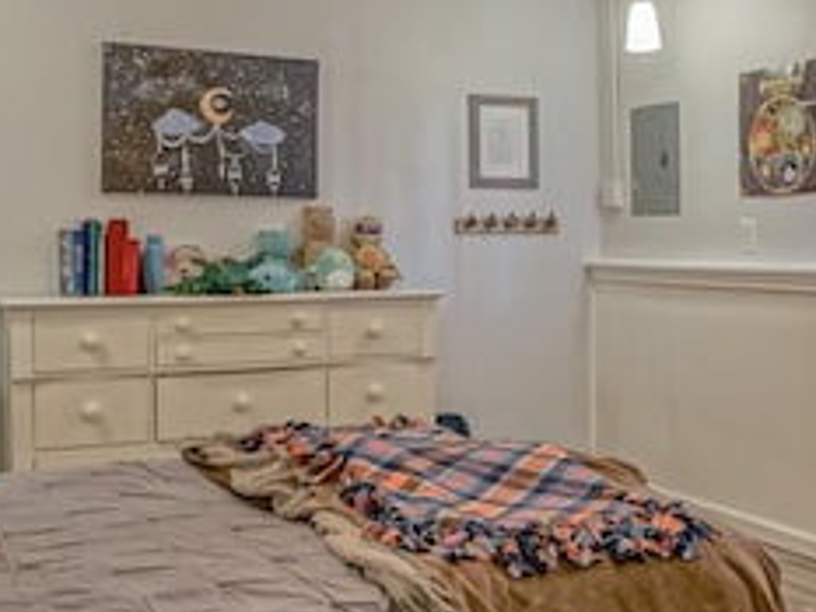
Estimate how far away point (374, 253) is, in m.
5.156
